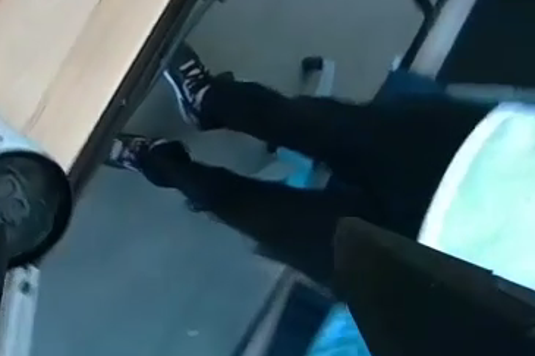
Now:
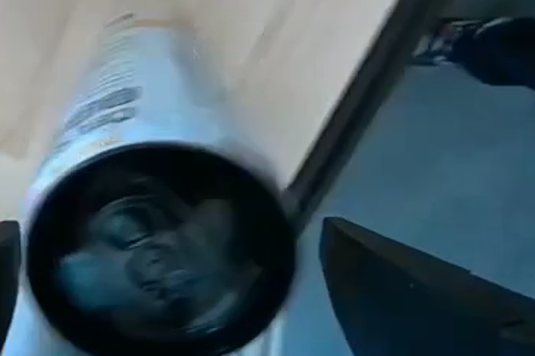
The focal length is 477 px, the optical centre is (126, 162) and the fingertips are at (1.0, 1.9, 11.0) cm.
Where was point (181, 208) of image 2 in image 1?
[23, 180]
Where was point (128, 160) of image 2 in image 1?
[2, 158]
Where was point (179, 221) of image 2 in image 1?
[23, 186]
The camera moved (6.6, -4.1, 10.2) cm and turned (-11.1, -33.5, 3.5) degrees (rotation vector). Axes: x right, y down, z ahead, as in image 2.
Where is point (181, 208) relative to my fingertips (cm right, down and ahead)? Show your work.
In image 1: (23, 180)
Lens distortion: small
Corrected for the turn = (23, 180) rotated by (11.1, 33.5, -3.5) degrees = (312, 80)
Shift in x = 312 - 181 = 131 px
Pixels from centre = 312 - 126 = 186 px
Depth = (focal length * move right - pixels from centre * move ahead) / shift = (477 * 6.6 - 186 * 10.2) / 131 = (3148.2 - 1897.2) / 131 = 1251 / 131 = 9.5 cm
Right of the camera = (x - centre x) * depth / focal length = (181 - 126) * 9.5 / 477 = 1.1 cm
Down from the camera = (y - centre y) * depth / focal length = (208 - 162) * 9.5 / 477 = 0.9 cm
From the fingertips = (right, down, depth) - fingertips = (1.1, 0.9, 9.5) - (1.0, 1.9, 11.0) = (0.1, -1.0, -1.5) cm
Would closing now pinch that exact spot? maybe
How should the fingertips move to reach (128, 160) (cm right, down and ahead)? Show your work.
In image 1: (2, 158)
Lens distortion: small
Corrected for the turn = (2, 158) rotated by (11.1, 33.5, -3.5) degrees = (288, 59)
Shift in x = 288 - 128 = 160 px
Pixels from centre = 288 - 126 = 162 px
Depth = (focal length * move right - pixels from centre * move ahead) / shift = (477 * 6.6 - 162 * 10.2) / 160 = (3148.2 - 1652.4) / 160 = 1495.8 / 160 = 9.3 cm
Right of the camera = (x - centre x) * depth / focal length = (128 - 126) * 9.3 / 477 = 0.0 cm
Down from the camera = (y - centre y) * depth / focal length = (160 - 162) * 9.3 / 477 = 0.0 cm
From the fingertips = (right, down, depth) - fingertips = (0.0, 0.0, 9.3) - (1.0, 1.9, 11.0) = (-1.0, -1.9, -1.7) cm
Would closing now pinch that exact spot? no
